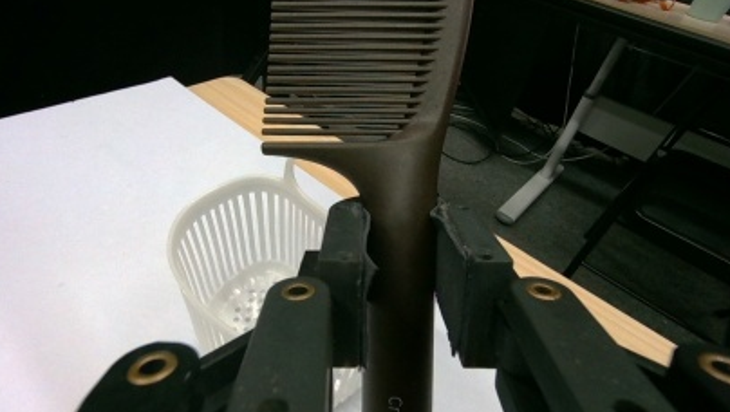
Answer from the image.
What's the depth to the point at column 174, row 261?
A. 0.206 m
B. 0.138 m
Answer:
A. 0.206 m
What's farther from the viewpoint: the point at column 266, row 275 or the point at column 421, row 177?
A. the point at column 266, row 275
B. the point at column 421, row 177
Answer:
A. the point at column 266, row 275
Quick one: depth of the dark brown plastic comb located at column 382, row 100?
A. 0.022 m
B. 0.081 m
C. 0.042 m
Answer:
B. 0.081 m
In this picture, how far from the camera is the point at column 626, row 230?
A. 1.440 m
B. 0.759 m
Answer:
A. 1.440 m
Camera-to-point at column 673, row 199 range?
A. 0.878 m
B. 1.468 m
Answer:
A. 0.878 m
How far does the point at column 8, row 224 lie from the point of view of this shot?
A. 1.158 m
B. 0.605 m
C. 0.165 m
D. 0.316 m
Answer:
D. 0.316 m
What is the distance between the camera and the point at column 277, row 93?
A. 0.083 m
B. 0.122 m
C. 0.266 m
D. 0.180 m
Answer:
A. 0.083 m
